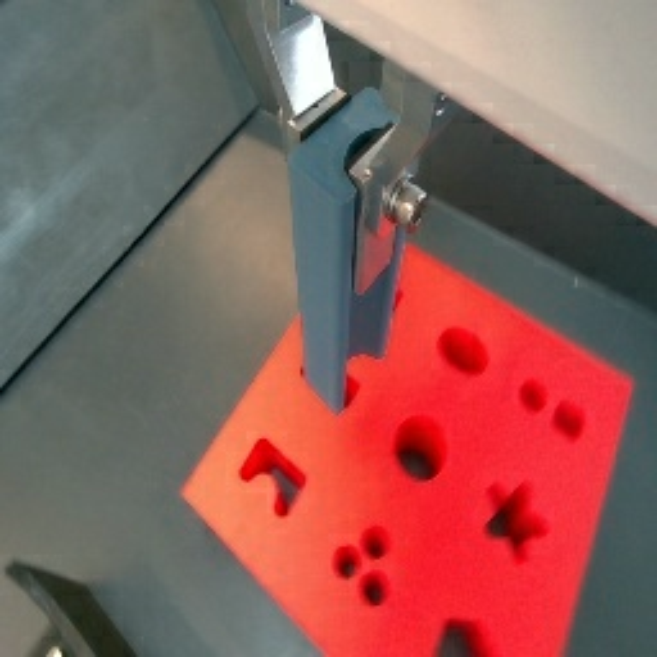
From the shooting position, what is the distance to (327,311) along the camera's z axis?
147mm

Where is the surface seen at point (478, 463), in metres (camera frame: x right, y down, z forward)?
(0.105, 0.067, 0.266)

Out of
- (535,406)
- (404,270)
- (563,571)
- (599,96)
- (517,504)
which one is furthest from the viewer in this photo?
(404,270)

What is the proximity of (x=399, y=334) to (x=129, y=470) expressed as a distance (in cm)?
23.8

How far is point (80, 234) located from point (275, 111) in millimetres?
255

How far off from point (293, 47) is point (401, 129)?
40mm

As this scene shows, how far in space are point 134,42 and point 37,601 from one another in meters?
0.419

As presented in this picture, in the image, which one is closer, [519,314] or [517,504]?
[517,504]

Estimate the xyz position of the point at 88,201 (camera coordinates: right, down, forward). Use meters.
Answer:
(-0.243, -0.099, 0.414)

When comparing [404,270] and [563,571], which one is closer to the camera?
[563,571]

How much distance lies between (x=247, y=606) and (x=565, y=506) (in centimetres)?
22.0

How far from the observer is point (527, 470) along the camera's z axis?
261mm

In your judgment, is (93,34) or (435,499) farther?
(93,34)

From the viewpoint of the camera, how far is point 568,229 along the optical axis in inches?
14.45

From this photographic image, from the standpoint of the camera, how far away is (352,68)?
0.415 metres

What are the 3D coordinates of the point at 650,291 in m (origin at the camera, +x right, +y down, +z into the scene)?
(0.289, -0.024, 0.348)

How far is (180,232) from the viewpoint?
0.443m

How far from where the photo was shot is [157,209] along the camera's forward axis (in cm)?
45.2

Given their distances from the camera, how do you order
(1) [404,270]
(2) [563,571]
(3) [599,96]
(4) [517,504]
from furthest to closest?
(1) [404,270] > (4) [517,504] > (2) [563,571] > (3) [599,96]

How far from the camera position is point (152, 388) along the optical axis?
1.197 feet

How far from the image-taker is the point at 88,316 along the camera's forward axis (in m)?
0.404

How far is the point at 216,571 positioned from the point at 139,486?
87mm

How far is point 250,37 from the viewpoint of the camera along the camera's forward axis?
480 mm
